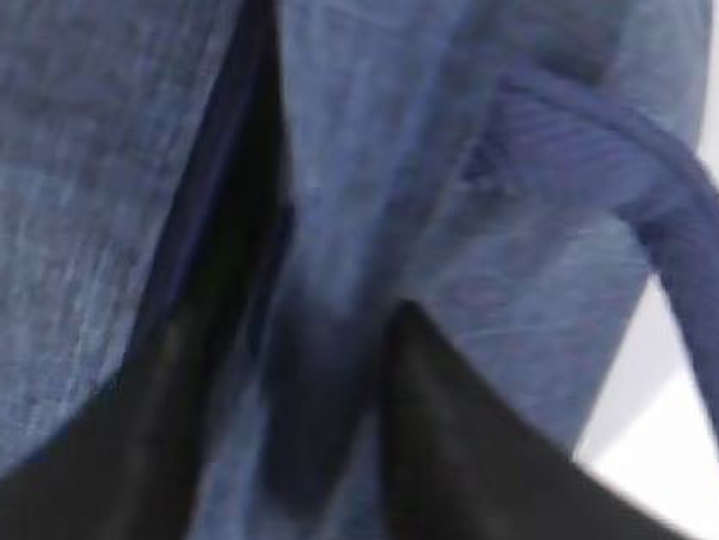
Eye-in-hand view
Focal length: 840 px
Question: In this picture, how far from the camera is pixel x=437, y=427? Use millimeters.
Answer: About 88 millimeters

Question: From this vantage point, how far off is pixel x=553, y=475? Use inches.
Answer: About 3.2 inches

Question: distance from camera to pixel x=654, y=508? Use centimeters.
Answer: About 26.9 centimeters

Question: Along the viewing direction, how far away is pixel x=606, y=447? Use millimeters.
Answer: About 277 millimeters

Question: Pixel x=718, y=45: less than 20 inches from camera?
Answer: Yes

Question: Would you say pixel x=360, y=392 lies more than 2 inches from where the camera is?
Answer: Yes

